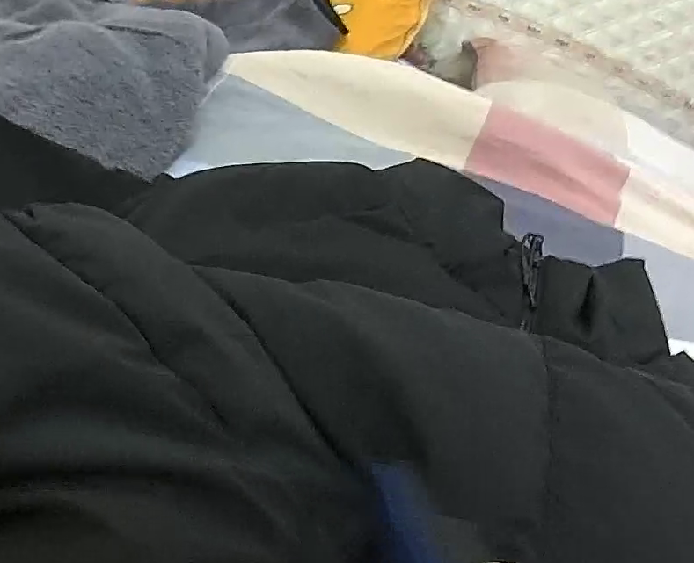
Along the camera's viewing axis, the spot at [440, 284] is 23.7 cm out.
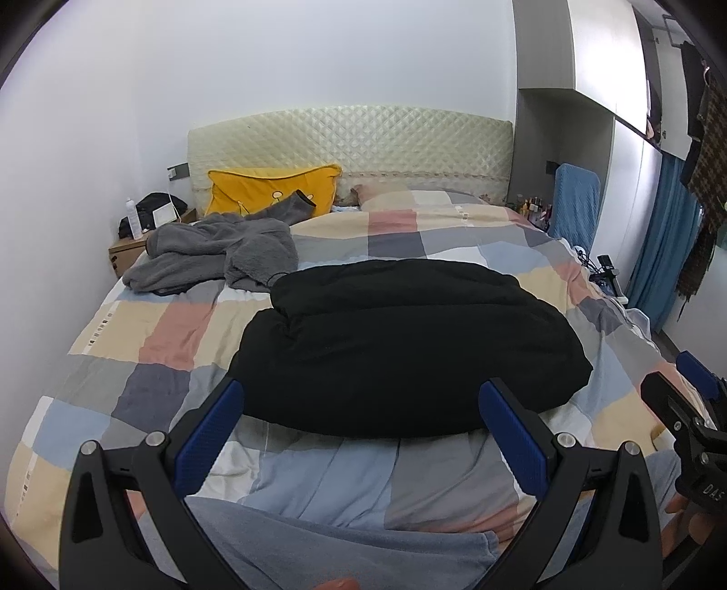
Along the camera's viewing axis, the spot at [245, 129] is 107.7 cm out.
